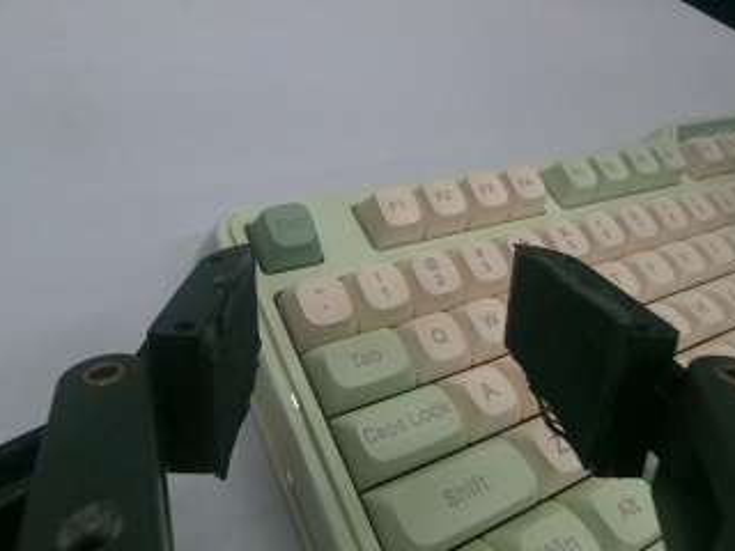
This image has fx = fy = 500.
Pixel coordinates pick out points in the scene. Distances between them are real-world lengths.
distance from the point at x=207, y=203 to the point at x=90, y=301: 62 millimeters
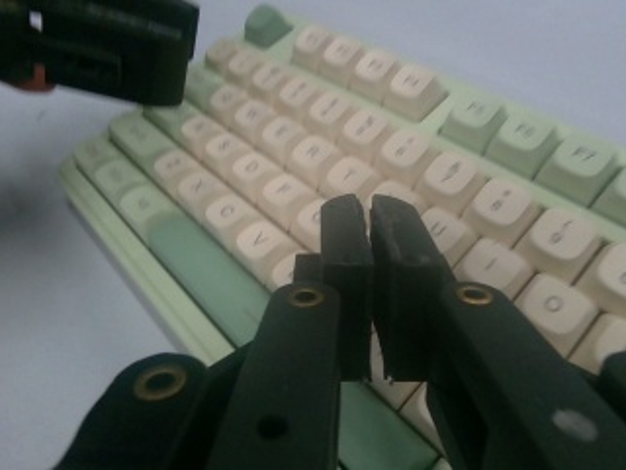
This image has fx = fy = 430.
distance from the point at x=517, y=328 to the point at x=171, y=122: 166 millimeters
